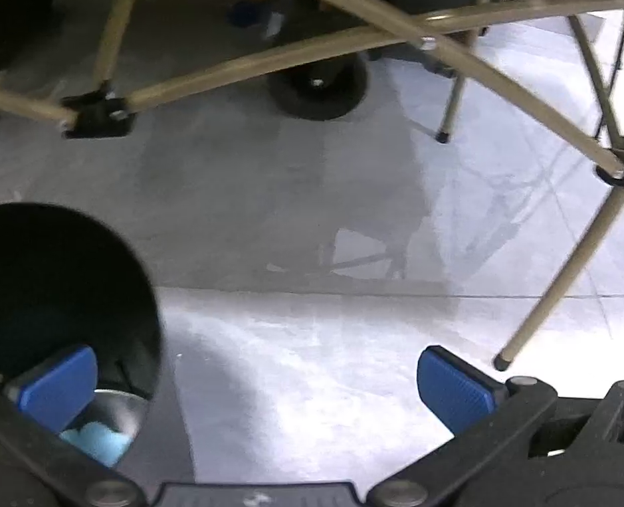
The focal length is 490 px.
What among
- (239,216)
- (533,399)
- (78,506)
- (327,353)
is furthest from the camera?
(239,216)

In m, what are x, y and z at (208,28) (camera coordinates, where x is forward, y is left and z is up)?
(1.009, 0.223, 0.504)

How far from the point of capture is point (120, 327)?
1.213 feet

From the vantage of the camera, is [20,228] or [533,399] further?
[20,228]

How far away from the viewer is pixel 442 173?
0.774 metres

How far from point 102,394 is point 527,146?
815 mm

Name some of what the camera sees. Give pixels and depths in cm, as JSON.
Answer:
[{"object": "blue wad", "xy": [98, 441], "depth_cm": 41.8}]

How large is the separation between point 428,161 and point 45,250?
2.060 ft

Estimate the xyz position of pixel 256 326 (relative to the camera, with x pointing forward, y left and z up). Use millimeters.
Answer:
(566, 64, -85)

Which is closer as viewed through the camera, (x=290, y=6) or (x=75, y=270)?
(x=75, y=270)

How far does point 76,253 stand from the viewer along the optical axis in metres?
0.309

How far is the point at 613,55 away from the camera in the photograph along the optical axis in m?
1.253

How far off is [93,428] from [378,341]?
329 millimetres

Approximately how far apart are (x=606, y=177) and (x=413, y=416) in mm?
319

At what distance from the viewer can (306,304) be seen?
0.593 metres

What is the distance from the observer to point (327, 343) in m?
0.563

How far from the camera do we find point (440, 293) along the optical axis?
625 millimetres

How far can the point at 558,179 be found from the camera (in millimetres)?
806
